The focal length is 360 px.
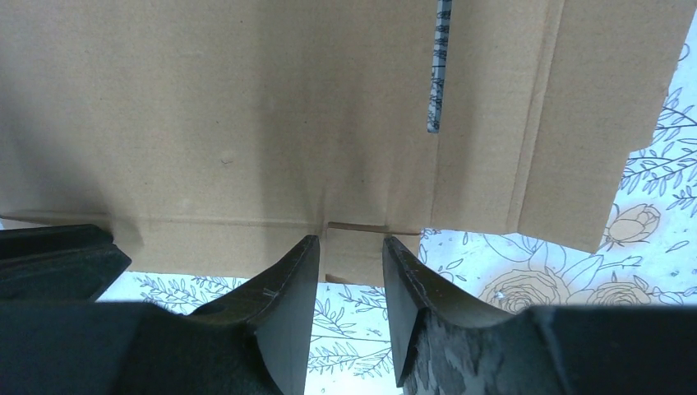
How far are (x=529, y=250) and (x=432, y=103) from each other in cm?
7.7

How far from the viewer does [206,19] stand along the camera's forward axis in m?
0.12

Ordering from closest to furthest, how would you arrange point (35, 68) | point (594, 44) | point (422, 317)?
point (422, 317)
point (594, 44)
point (35, 68)

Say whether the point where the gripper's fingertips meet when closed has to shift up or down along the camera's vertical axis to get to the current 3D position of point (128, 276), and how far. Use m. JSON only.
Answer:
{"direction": "down", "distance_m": 0.019}

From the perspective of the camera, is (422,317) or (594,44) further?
(594,44)

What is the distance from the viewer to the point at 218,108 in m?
0.14

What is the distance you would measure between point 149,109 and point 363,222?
9.7cm

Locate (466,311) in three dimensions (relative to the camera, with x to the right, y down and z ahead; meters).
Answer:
(0.024, 0.023, 0.073)

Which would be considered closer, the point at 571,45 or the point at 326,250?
the point at 571,45

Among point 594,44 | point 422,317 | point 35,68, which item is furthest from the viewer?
point 35,68

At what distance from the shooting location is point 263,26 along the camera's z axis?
4.92 inches

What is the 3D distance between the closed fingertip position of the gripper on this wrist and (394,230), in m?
0.02

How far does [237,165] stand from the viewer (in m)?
0.14

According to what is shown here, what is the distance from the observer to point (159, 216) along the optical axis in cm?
15.6

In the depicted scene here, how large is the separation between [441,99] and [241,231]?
0.326ft

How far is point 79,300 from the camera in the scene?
5.42 inches

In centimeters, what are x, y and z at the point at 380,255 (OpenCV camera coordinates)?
(1.2, 2.3, 15.5)

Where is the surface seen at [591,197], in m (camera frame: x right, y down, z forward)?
(0.090, -0.001, 0.133)

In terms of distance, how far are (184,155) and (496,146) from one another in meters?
0.12

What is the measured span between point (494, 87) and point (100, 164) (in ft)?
0.53

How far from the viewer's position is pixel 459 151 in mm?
135

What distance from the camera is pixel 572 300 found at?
158 mm

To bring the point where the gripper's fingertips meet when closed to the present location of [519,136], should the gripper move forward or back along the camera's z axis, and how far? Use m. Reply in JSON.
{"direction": "back", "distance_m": 0.019}

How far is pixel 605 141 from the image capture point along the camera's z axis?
125mm

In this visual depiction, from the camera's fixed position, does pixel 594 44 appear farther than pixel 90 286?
No

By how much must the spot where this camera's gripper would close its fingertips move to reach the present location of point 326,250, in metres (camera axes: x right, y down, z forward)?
(-0.010, 0.003, 0.007)

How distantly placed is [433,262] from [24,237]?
0.538 feet
